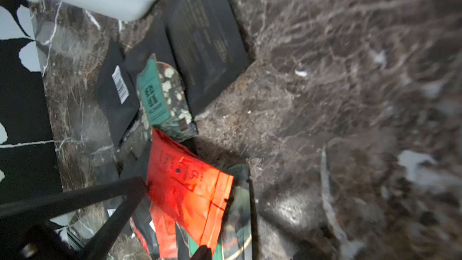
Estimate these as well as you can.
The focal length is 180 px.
Q1. Moving the barcode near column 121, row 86 the greatest distance sideways to touch a side border, which border, left or right, would it touch?
A1. Right.

Q2. Suppose the planner mirrors the frame horizontally. Which side, left or right, holds the barcode?
A2. Right.

